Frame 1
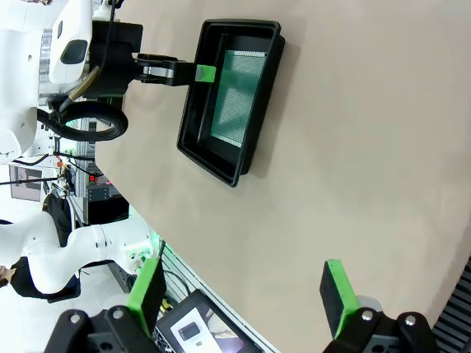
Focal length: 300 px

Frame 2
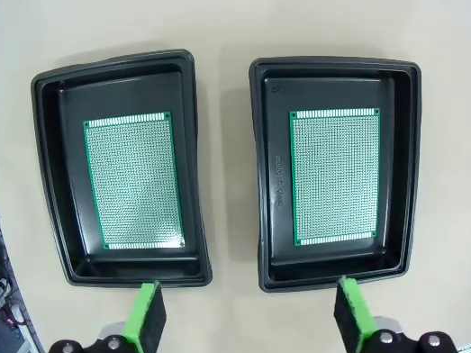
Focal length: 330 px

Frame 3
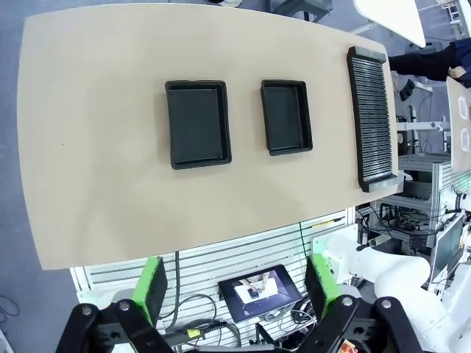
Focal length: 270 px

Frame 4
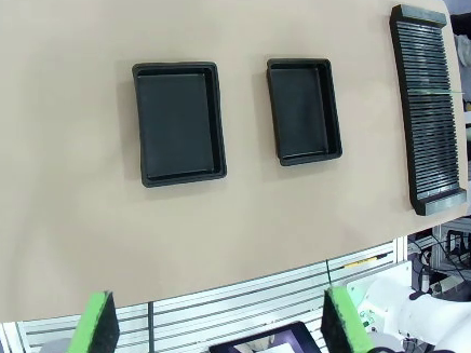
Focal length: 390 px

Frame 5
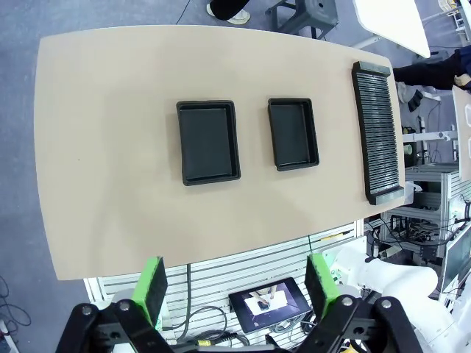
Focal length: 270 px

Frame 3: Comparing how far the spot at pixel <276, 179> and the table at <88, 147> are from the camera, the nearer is the table at <88, 147>.
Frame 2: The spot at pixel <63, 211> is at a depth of 25.7 centimeters.
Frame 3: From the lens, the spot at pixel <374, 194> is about 86.1 centimeters away.
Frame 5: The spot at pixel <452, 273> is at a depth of 133.2 centimeters.
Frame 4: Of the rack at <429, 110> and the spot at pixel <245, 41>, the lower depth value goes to the spot at pixel <245, 41>.
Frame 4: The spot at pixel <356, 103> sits 76.6 centimeters from the camera.
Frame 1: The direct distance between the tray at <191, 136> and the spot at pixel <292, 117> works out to 15.5 centimeters.
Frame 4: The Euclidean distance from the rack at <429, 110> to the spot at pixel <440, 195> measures 20.5 centimeters.
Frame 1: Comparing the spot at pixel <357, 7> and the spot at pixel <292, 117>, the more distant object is the spot at pixel <292, 117>.
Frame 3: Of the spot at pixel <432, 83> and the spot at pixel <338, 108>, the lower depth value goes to the spot at pixel <338, 108>.
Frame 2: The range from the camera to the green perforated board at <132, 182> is 27.1 centimeters.
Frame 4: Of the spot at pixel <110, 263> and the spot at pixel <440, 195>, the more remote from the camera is the spot at pixel <440, 195>.
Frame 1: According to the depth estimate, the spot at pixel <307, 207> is 29.5 centimeters from the camera.
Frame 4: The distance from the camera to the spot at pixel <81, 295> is 57.0 centimeters.
